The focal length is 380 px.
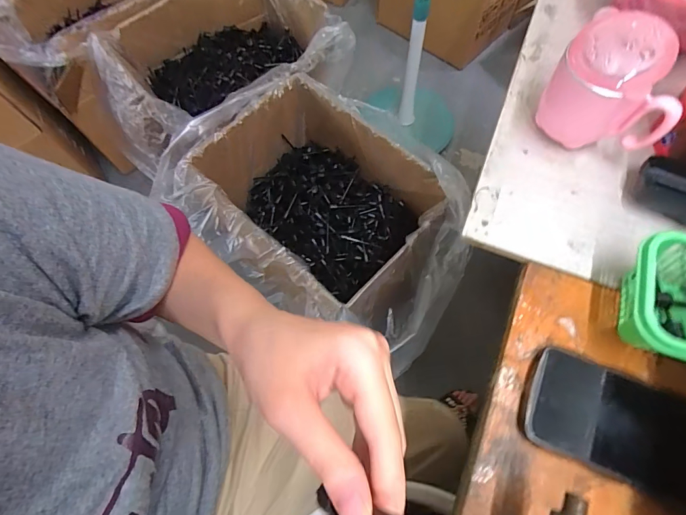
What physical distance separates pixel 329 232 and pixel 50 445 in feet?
2.15

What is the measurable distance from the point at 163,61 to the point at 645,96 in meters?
1.12

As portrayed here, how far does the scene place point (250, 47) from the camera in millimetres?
1043

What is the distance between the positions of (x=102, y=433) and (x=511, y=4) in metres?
1.61

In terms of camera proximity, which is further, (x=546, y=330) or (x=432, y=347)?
(x=432, y=347)

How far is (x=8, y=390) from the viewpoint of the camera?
0.18 m

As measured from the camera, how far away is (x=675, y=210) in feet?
1.19

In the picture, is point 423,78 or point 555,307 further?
point 423,78

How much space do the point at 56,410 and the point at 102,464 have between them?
43 mm

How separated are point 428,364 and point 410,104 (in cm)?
77.0

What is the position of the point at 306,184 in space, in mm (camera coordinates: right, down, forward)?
(-80, -163, 848)

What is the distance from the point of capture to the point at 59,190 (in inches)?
7.96

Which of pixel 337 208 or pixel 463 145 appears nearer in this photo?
pixel 337 208

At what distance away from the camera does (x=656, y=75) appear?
31.4 cm

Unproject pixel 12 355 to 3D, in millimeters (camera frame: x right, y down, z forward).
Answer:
(-154, 46, 179)

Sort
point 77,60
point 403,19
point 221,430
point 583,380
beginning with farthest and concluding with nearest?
1. point 403,19
2. point 77,60
3. point 221,430
4. point 583,380

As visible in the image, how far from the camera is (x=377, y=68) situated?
1.40 metres

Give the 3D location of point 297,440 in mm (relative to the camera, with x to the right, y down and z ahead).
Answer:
(-20, 79, 166)

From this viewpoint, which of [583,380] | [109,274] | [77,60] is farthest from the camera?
[77,60]

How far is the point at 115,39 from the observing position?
3.082ft

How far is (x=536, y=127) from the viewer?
405 millimetres

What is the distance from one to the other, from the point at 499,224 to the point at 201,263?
0.900 feet

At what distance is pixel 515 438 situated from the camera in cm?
29.9
